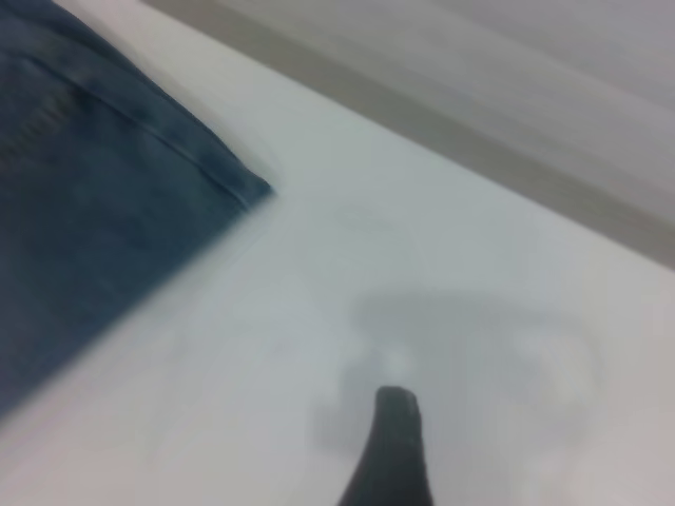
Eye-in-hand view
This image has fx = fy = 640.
The camera sees the point at (182, 426) at a depth of forty centimetres.
The distance between the lens and the pants at (105, 210) is forty-one centimetres.
The estimated distance from the point at (302, 359) to the pants at (105, 210) is sixteen centimetres.
Judging by eye, the point at (449, 400) is forty-two centimetres from the camera.
